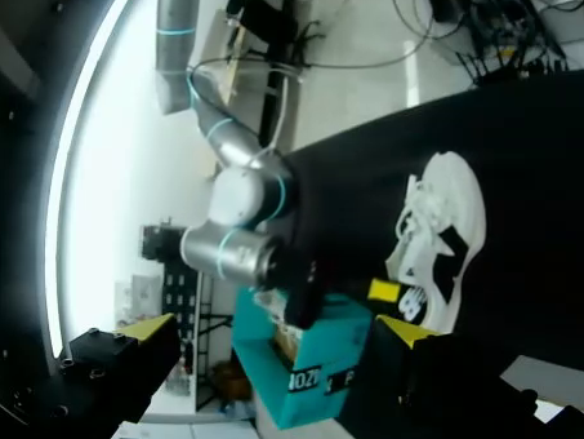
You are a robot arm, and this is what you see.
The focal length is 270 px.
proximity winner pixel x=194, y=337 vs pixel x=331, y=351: pixel x=331, y=351
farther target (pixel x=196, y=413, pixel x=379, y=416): pixel x=196, y=413
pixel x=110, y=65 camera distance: 241.9 cm
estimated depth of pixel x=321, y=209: 72.7 cm
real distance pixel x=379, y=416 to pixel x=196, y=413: 322.8 cm
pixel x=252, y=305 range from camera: 81.2 cm
